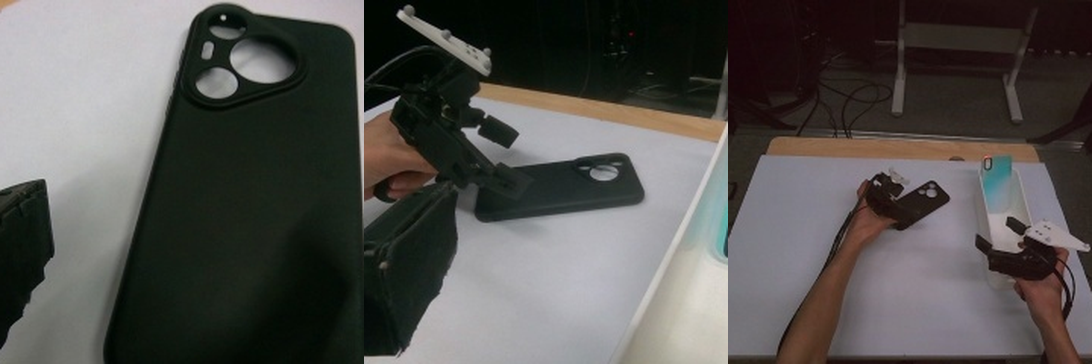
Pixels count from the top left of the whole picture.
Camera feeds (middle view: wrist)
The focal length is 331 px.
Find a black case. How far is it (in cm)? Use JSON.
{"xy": [563, 194], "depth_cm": 32.1}
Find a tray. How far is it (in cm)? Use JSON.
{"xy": [683, 228], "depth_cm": 15.6}
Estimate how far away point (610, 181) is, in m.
0.328
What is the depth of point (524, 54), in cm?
158.6
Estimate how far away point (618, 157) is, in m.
0.360
